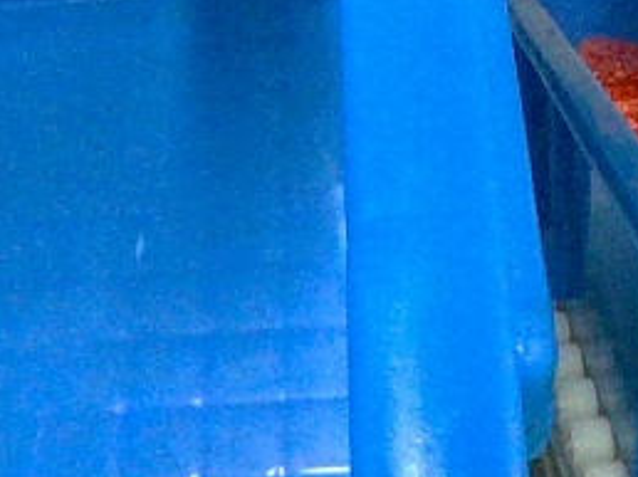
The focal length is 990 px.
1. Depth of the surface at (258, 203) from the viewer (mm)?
294 mm
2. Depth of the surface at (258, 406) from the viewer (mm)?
260 mm
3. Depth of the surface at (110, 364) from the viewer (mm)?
270 mm
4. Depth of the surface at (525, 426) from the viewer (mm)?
88 mm
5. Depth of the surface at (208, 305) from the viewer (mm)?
278 mm
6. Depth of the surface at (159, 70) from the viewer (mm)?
316 mm
